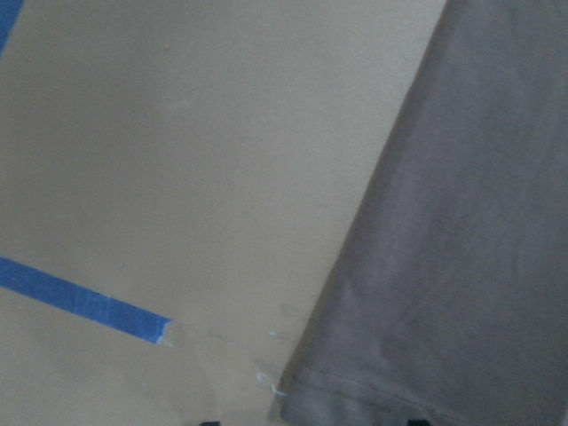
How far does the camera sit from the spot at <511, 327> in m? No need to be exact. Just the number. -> 0.17
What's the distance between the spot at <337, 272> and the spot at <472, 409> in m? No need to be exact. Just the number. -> 0.08
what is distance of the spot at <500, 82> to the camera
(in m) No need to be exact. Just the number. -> 0.16
